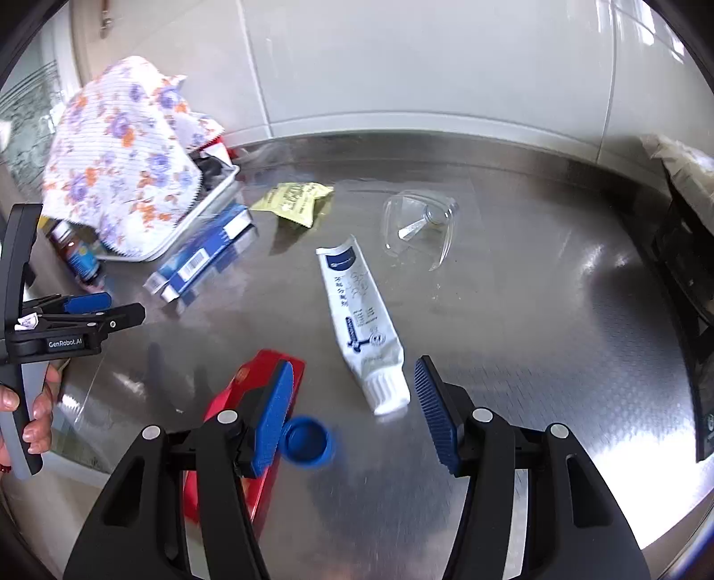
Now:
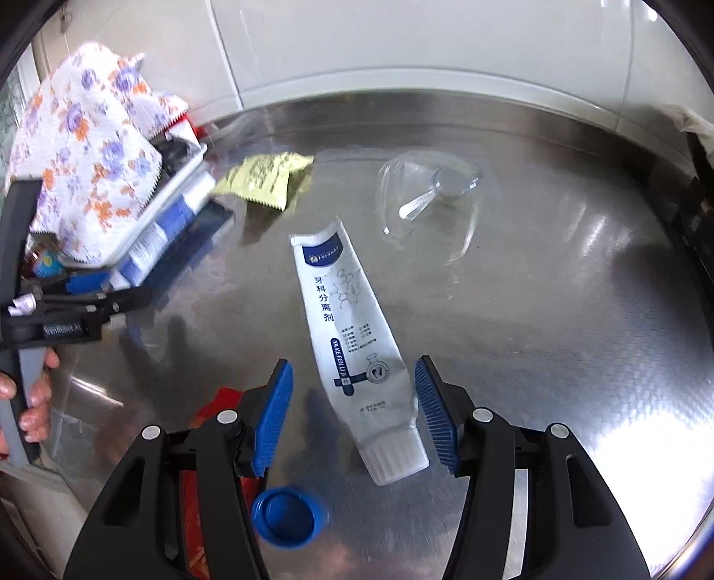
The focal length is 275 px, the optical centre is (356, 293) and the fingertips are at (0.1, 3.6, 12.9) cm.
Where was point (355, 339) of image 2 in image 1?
[362, 318]
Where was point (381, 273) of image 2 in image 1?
[384, 277]
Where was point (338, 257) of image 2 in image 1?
[352, 264]
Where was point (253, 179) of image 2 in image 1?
[286, 201]
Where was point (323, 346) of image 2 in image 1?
[340, 322]
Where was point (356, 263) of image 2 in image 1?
[365, 268]
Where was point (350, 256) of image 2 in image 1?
[361, 264]
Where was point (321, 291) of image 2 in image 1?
[339, 286]
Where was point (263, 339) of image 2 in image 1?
[288, 327]
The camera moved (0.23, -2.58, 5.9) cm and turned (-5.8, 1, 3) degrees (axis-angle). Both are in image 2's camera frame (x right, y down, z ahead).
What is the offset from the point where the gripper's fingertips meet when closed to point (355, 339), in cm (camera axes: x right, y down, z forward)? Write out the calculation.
Match in image 1: (362, 318)
Lens distortion: small
With the camera's turn undone = (362, 318) rotated by (5.8, -1, -3) degrees = (358, 290)
Shift in y = 290 - 339 = -49 px
Pixels from centre = 290 - 293 = -3 px
Depth = (focal length * move down - pixels from centre * move ahead) / shift = (275 * (-2.58) - (-3) * 5.9) / (-49) = (-709.5 - (-17.7)) / (-49) = -691.8 / (-49) = 14.1 cm
Right of the camera = (x - centre x) * depth / focal length = (355 - 356) * 14.1 / 275 = -0.1 cm
Down from the camera = (y - centre y) * depth / focal length = (339 - 293) * 14.1 / 275 = 2.4 cm
From the fingertips = (right, down, depth) - fingertips = (-0.1, 2.4, 14.1) - (0.1, 3.6, 12.9) = (-0.2, -1.2, 1.2) cm
Between the fingers? maybe
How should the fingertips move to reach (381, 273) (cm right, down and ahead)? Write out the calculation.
Match in image 1: (384, 277)
Lens distortion: small
With the camera's turn undone = (384, 277) rotated by (5.8, -1, -3) degrees = (378, 248)
Shift in y = 248 - 273 = -25 px
Pixels from centre = 248 - 293 = -45 px
Depth = (focal length * move down - pixels from centre * move ahead) / shift = (275 * (-2.58) - (-45) * 5.9) / (-25) = (-709.5 - (-265.5)) / (-25) = -444 / (-25) = 17.8 cm
Right of the camera = (x - centre x) * depth / focal length = (381 - 356) * 17.8 / 275 = 1.6 cm
Down from the camera = (y - centre y) * depth / focal length = (273 - 293) * 17.8 / 275 = -1.3 cm
From the fingertips = (right, down, depth) - fingertips = (1.6, -1.3, 17.8) - (0.1, 3.6, 12.9) = (1.5, -4.9, 4.9) cm
Between the fingers? no
